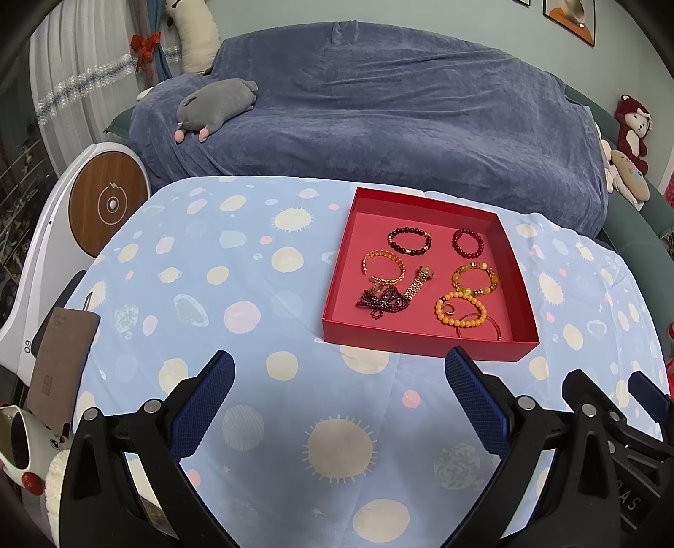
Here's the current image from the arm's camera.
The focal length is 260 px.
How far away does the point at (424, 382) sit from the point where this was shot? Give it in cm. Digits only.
24.3
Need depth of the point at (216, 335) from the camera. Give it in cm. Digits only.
27.6
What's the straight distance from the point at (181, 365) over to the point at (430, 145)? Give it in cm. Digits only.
92.4
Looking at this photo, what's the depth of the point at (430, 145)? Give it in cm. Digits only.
78.8
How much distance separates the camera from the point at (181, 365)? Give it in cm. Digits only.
24.6
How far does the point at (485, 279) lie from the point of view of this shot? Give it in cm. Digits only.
33.3
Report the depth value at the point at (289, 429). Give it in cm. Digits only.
21.2
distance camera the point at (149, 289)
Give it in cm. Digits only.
31.5
